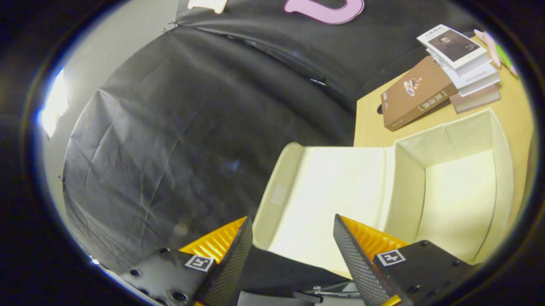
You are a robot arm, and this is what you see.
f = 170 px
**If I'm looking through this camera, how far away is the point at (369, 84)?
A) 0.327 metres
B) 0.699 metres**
B

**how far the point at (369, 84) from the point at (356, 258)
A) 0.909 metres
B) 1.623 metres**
A

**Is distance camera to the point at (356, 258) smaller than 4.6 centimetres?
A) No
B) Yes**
A

